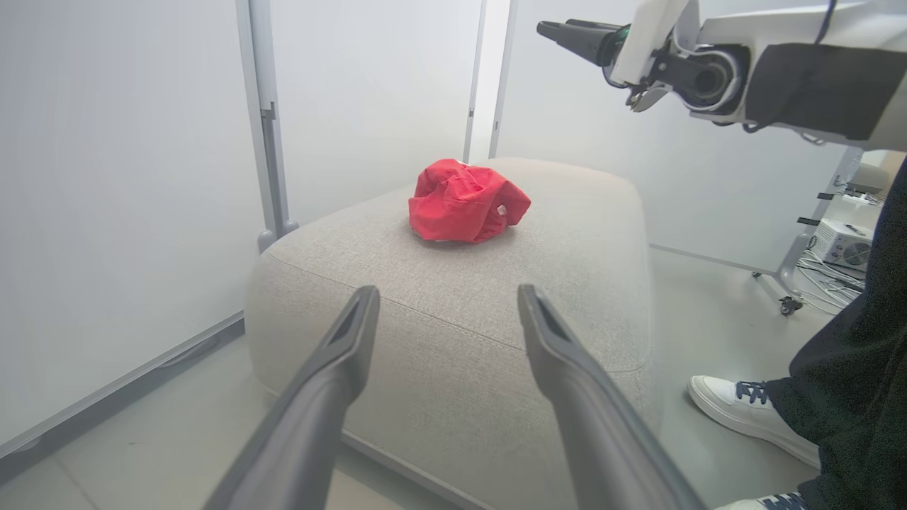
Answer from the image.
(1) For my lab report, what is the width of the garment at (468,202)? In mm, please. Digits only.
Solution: 99
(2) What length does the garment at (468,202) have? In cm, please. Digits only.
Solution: 16.0
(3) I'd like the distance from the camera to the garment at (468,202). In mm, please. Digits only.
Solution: 420
